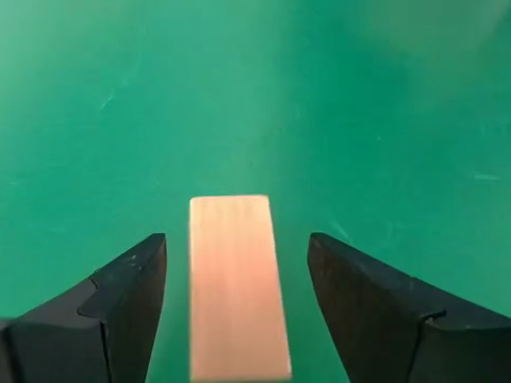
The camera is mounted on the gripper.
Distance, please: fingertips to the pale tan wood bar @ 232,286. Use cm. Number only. 1.4
